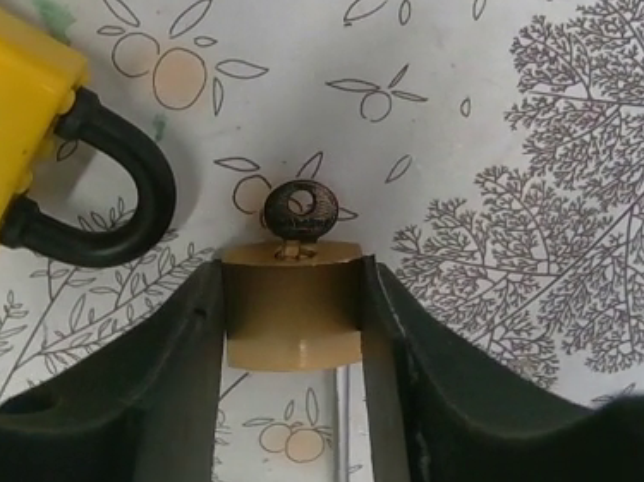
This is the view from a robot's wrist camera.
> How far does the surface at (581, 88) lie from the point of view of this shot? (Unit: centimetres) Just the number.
14.4
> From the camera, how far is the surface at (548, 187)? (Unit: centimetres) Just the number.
15.2
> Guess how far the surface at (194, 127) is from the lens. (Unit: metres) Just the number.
0.140
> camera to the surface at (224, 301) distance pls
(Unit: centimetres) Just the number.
14.2
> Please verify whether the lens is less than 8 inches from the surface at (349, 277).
yes
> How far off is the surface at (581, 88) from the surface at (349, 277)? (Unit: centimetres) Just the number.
6.4
